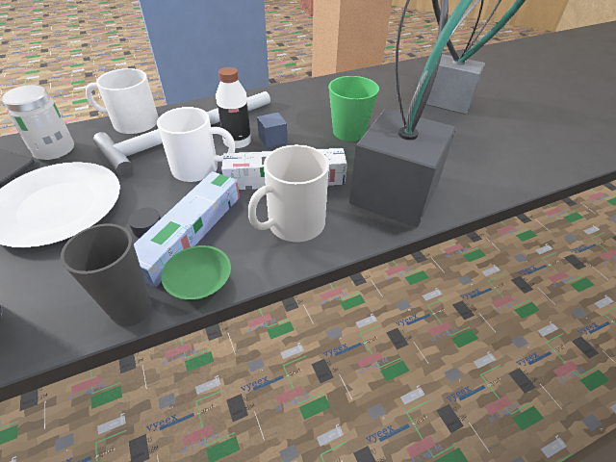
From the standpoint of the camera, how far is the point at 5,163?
655 mm

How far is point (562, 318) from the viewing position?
1233 millimetres

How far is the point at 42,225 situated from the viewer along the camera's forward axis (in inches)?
22.09

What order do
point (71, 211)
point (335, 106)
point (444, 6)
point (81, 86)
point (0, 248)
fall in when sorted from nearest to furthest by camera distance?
point (444, 6), point (0, 248), point (71, 211), point (335, 106), point (81, 86)

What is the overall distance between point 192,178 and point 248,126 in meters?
0.145

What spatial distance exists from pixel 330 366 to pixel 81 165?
0.808 metres

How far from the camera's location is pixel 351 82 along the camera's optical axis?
2.359ft

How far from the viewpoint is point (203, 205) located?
54.7 centimetres

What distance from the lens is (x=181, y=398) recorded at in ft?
3.429

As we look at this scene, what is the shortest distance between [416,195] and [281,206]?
18.6 cm

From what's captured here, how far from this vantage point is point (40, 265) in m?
0.516

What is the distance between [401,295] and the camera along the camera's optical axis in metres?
1.286

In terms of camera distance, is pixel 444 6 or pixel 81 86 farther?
pixel 81 86

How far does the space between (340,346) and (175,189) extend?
735 millimetres

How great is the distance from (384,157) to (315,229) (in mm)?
135

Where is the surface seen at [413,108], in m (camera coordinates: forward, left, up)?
(0.520, -0.140, 0.163)

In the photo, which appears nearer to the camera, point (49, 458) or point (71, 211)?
point (71, 211)

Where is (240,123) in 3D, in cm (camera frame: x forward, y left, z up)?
(67.6, 11.7, 18.5)

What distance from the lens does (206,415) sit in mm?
1017

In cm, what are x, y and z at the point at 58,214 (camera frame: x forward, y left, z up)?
(57.8, 36.8, 2.5)

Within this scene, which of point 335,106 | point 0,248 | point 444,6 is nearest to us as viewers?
point 444,6

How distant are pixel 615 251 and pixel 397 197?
1.331 meters

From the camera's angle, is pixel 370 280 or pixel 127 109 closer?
pixel 127 109
